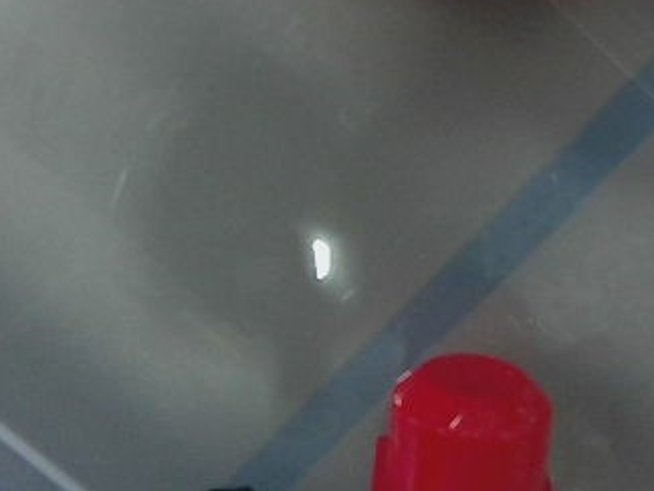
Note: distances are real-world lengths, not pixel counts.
The vector from the point at (233, 27) to the point at (546, 372) has a length of 85 mm.
The range from the camera to the point at (485, 352) is 174 mm.
From where the picture was taken, the point at (390, 227) is about 168 mm away.
From where the picture was taken, the point at (69, 174) is about 170 mm away.
Looking through the camera, the point at (233, 27) is about 160 mm away.
